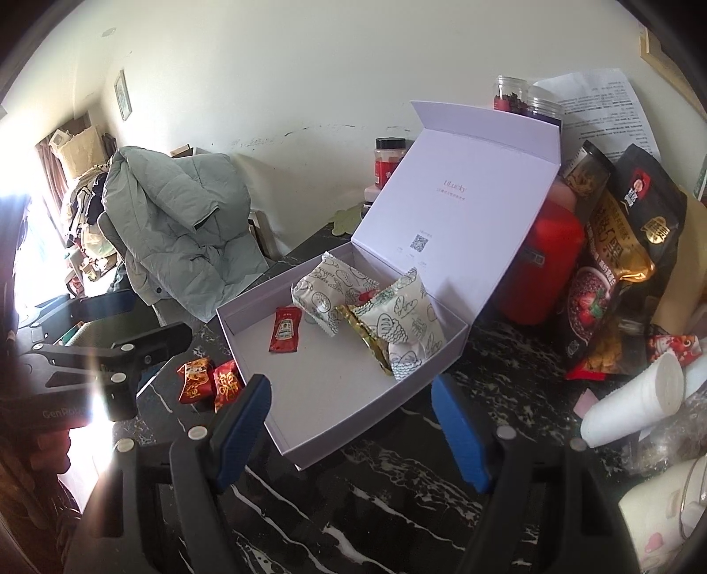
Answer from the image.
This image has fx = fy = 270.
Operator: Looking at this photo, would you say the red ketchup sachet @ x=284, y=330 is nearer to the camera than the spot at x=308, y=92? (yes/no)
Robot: Yes.
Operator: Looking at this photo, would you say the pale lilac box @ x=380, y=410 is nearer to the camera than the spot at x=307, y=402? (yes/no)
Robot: Yes.
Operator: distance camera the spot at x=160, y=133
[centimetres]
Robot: Estimated at 96.8 centimetres.
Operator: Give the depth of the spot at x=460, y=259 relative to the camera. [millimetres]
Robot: Approximately 283 millimetres.
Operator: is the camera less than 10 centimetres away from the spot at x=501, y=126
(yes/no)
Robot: No.
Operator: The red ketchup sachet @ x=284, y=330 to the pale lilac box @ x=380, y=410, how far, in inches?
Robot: Somewhere around 6.9 inches.
